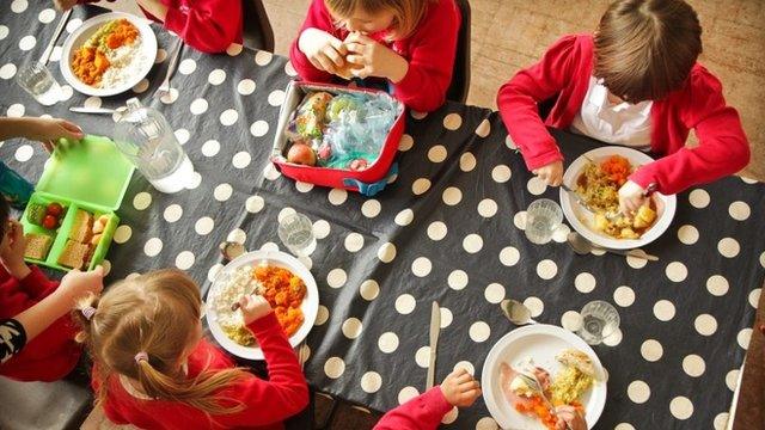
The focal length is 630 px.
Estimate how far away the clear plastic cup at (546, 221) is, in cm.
156.5
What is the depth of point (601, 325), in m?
1.46
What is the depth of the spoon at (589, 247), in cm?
152.5
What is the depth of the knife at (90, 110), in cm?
186.0
